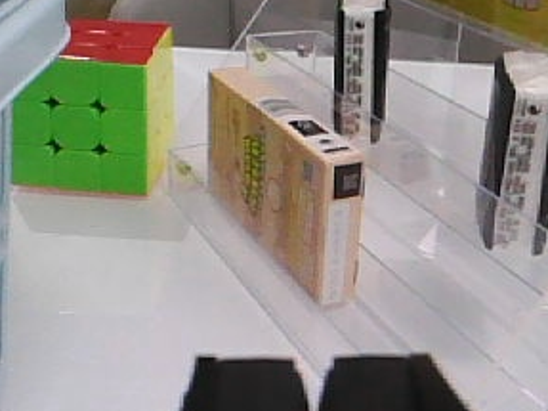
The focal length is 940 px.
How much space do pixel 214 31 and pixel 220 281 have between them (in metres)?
0.603

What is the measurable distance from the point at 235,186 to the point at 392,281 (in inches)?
4.38

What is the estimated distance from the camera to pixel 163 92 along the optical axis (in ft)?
2.032

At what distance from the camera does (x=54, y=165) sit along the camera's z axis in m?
0.604

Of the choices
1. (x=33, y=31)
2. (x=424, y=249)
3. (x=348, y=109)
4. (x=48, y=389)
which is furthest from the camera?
(x=424, y=249)

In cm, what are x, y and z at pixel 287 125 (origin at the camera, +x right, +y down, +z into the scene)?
(0.7, -4.2, 49.3)

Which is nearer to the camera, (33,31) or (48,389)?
(33,31)

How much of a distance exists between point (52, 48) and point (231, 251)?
24.3cm

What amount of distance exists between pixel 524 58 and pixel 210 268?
0.726 ft

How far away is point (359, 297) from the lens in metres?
0.508

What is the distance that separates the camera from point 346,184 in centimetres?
46.3

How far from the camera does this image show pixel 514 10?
0.452 meters

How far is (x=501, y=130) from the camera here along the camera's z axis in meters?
0.390

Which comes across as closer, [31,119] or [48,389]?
[48,389]

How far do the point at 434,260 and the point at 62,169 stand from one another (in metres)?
0.242

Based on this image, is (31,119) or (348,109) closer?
(348,109)

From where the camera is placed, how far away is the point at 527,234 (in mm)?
389

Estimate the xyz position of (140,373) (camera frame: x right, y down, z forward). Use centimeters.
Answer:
(-6.3, 7.9, 44.8)

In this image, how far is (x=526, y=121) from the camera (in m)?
0.375

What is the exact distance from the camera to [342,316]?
0.495 meters

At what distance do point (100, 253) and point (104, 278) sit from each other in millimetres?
29

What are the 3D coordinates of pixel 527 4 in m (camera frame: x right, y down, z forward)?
(0.121, -0.096, 0.443)

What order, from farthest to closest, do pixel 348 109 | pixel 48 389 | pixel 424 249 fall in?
pixel 424 249 → pixel 348 109 → pixel 48 389
